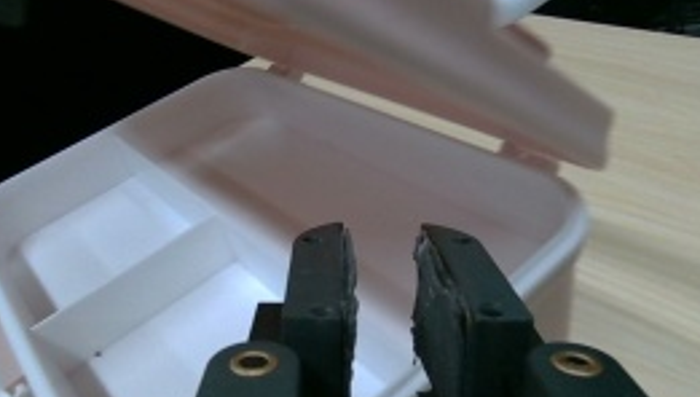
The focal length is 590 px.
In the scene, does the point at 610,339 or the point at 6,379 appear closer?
the point at 6,379

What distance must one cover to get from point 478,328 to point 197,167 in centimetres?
24.9

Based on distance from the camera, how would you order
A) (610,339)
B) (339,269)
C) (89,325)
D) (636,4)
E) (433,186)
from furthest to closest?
1. (636,4)
2. (610,339)
3. (433,186)
4. (89,325)
5. (339,269)

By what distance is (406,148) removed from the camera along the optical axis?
235 millimetres

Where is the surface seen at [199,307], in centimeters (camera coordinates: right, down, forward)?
(-5.5, 4.0, 21.1)

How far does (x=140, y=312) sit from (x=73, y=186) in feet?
0.330

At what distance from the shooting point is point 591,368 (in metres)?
0.069

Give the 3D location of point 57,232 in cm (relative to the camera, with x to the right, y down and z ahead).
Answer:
(-13.7, 1.6, 26.8)

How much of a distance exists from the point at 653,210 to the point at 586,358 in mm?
318

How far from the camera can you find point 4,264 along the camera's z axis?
24.7cm

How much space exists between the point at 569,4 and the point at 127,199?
5.060ft

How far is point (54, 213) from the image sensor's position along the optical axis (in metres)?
0.273

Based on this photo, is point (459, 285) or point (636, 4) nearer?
point (459, 285)

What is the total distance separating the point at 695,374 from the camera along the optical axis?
26.1 centimetres

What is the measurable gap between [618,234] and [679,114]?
0.139 m

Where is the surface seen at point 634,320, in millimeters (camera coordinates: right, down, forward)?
(141, 61, 290)

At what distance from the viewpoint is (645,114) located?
43.0 centimetres

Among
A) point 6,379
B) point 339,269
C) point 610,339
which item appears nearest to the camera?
point 339,269

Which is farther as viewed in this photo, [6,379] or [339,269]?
[6,379]

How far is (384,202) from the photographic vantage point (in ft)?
0.804

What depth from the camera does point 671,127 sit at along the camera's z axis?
412mm

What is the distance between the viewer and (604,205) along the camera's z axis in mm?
361

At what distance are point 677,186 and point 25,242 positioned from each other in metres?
0.366
